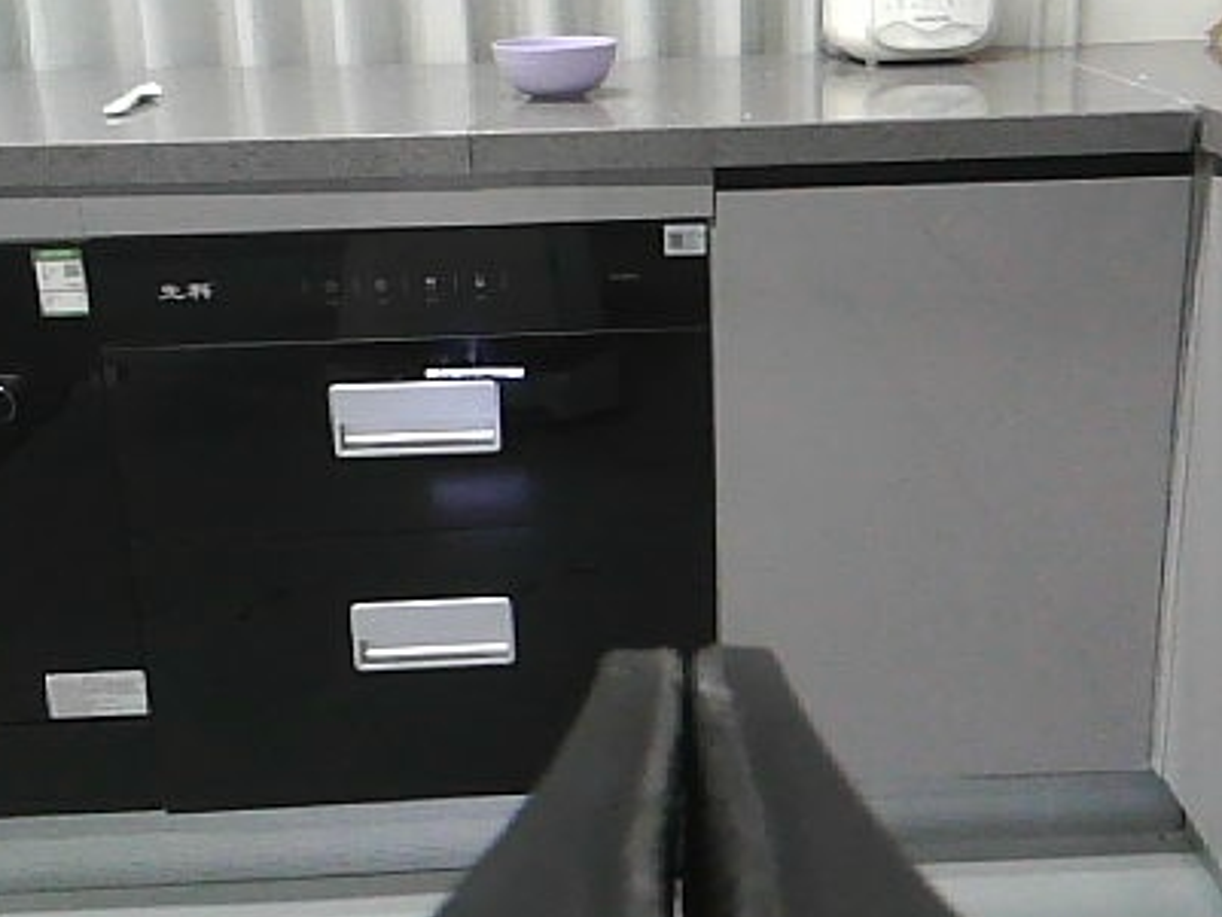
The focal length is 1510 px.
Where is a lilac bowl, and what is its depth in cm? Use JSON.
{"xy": [553, 65], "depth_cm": 162.7}
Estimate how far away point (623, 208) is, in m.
1.413
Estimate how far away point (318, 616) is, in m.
1.522
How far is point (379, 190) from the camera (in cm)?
139.6
